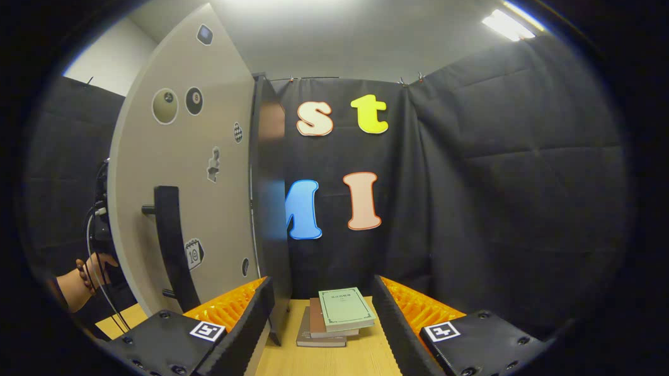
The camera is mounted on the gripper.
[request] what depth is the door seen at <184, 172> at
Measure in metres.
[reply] 0.189 metres
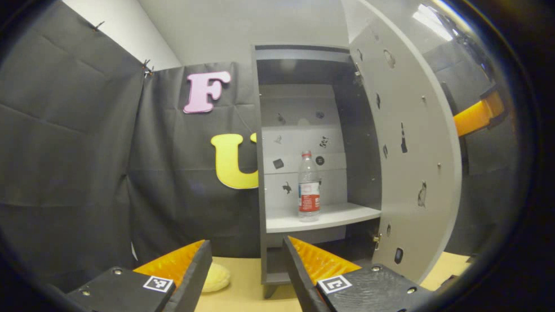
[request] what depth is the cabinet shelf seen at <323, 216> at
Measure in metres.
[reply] 0.517 metres
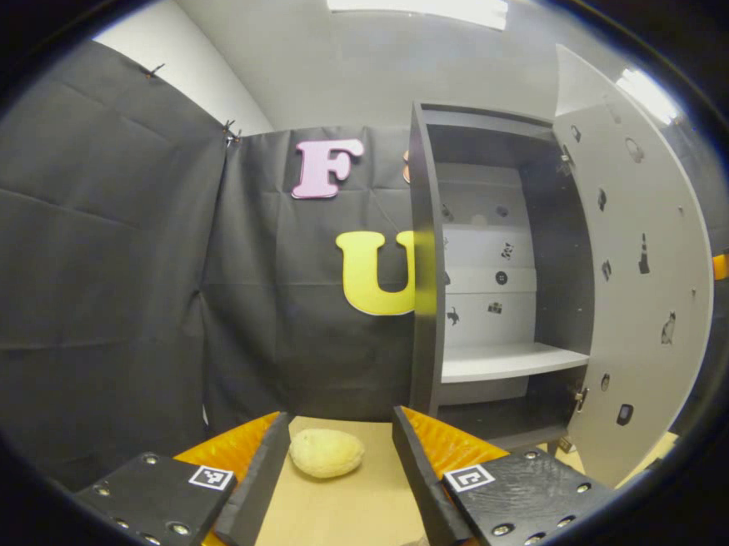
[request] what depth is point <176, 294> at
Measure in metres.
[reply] 0.701 metres
